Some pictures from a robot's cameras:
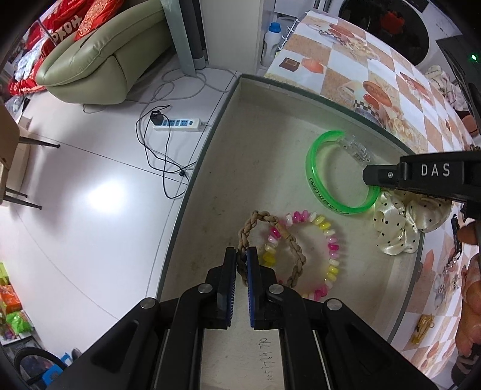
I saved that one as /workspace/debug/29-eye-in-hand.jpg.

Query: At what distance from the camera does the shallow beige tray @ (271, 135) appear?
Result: approximately 153 millimetres
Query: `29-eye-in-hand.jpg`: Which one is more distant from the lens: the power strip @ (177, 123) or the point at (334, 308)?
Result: the power strip @ (177, 123)
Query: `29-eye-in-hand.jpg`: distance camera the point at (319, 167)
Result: approximately 149 millimetres
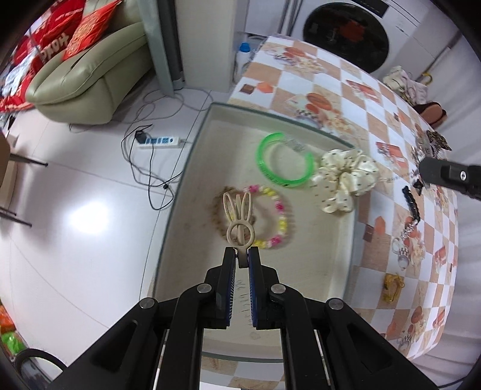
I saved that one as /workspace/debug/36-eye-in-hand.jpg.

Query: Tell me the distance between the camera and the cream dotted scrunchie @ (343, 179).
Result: approximately 205 millimetres
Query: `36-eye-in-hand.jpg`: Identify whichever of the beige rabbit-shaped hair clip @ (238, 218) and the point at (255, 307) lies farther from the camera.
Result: the beige rabbit-shaped hair clip @ (238, 218)
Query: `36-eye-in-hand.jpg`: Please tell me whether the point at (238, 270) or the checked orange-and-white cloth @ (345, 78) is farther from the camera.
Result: the checked orange-and-white cloth @ (345, 78)
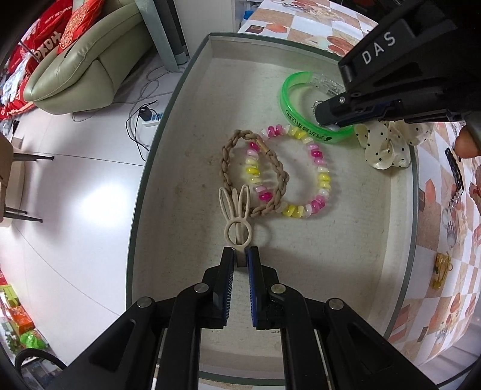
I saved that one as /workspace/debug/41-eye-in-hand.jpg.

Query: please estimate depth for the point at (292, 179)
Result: approximately 135 millimetres
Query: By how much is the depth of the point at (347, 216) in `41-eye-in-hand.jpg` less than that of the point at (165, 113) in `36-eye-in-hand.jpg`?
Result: 739 millimetres
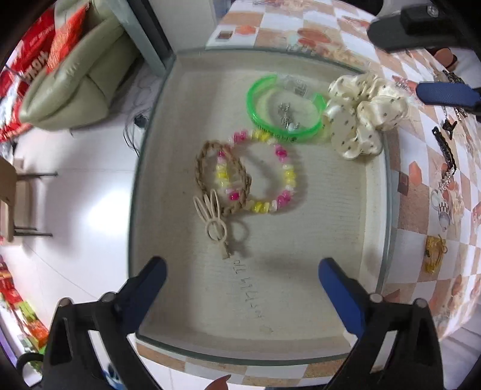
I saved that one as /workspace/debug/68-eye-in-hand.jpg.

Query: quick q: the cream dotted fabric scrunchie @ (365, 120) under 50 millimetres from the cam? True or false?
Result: false
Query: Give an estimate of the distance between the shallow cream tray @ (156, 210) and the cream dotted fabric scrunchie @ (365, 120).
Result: approximately 204 millimetres
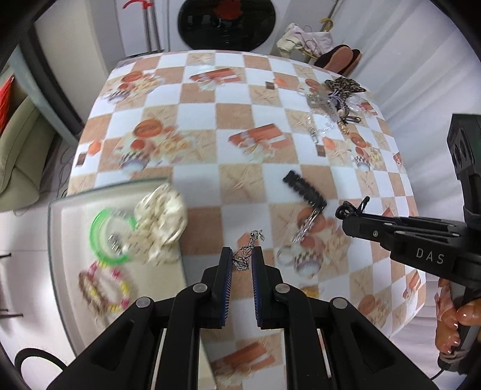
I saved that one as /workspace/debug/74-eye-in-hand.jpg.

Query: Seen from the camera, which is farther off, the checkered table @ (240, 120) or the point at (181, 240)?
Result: the checkered table @ (240, 120)
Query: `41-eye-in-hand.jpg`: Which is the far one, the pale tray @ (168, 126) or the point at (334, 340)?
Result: the pale tray @ (168, 126)
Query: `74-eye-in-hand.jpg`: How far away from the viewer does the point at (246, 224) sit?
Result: approximately 250 millimetres
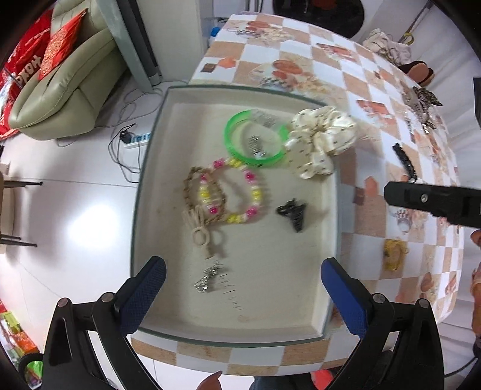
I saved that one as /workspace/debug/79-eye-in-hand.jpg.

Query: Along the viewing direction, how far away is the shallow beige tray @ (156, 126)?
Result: approximately 182 millimetres
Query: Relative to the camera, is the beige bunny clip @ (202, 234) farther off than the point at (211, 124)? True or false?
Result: false
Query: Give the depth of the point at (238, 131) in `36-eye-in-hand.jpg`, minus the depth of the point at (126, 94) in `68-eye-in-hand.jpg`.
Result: -557 millimetres
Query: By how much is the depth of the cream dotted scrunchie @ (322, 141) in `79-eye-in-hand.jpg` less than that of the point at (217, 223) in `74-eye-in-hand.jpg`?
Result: 62 millimetres
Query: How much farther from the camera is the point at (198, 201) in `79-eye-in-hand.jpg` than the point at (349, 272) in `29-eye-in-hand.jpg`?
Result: 60 millimetres
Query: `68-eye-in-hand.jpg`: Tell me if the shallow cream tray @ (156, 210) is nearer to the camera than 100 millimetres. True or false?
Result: false
